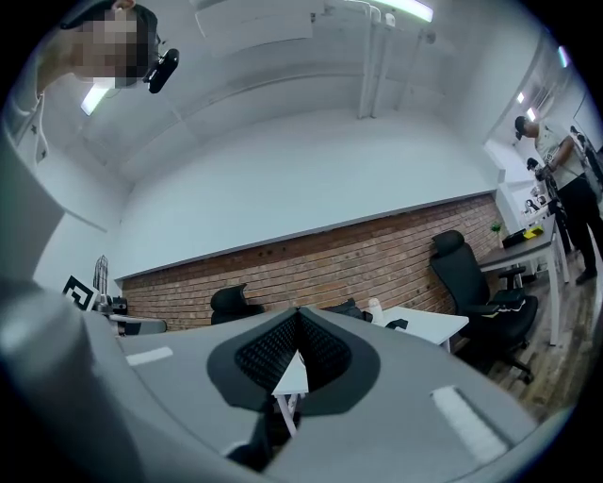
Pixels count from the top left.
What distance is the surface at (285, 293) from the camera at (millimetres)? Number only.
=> 963
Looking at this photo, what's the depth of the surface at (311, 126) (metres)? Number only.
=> 1.359
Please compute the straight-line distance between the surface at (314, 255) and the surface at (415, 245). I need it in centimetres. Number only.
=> 83.0
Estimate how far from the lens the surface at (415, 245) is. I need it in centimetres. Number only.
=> 94.8
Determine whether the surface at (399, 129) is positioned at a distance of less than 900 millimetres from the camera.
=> no
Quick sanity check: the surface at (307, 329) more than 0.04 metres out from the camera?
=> yes
